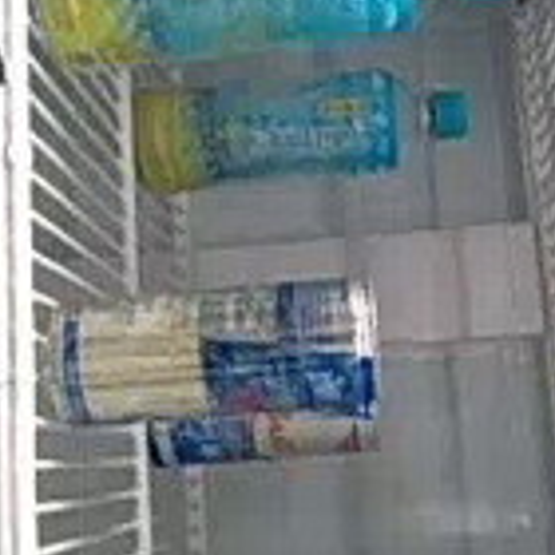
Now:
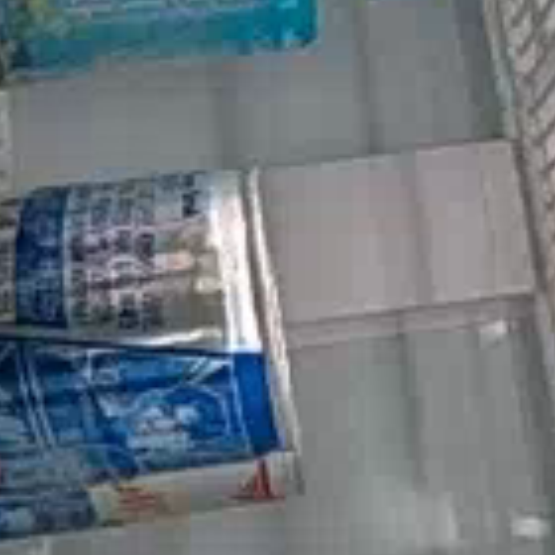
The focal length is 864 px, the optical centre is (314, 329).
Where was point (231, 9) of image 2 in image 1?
[347, 152]
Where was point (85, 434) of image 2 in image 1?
[299, 388]
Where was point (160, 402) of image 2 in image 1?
[330, 375]
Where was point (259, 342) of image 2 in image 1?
[368, 350]
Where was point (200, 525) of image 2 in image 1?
[302, 479]
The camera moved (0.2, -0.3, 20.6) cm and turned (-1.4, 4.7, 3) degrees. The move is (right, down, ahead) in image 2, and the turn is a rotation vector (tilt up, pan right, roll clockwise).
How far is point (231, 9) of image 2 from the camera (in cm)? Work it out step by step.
Same point in image 1: (347, 152)
Lens distortion: small
Corrected for the turn = (347, 152) rotated by (1.4, -4.7, -3) degrees = (266, 130)
Parallax in y = 130 − 9 = 121 px
Pixels from centre = 130 − 329 = -199 px
Depth = (focal length × move down − pixels from centre × move ahead) / parallax = (864 × (-0.3) − (-199) × 20.6) / 121 = (-259.2 − (-4099.4)) / 121 = 3840.2 / 121 = 31.7 cm
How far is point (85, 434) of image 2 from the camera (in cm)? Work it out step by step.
Same point in image 1: (299, 388)
Lens distortion: small
Corrected for the turn = (299, 388) rotated by (1.4, -4.7, -3) degrees = (231, 370)
Parallax in x = 231 − 85 = 146 px
Pixels from centre = 231 − 314 = -83 px
Depth = (focal length × move right − pixels from centre × move ahead) / parallax = (864 × 0.2 − (-83) × 20.6) / 146 = (172.8 − (-1709.8)) / 146 = 1882.6 / 146 = 12.9 cm
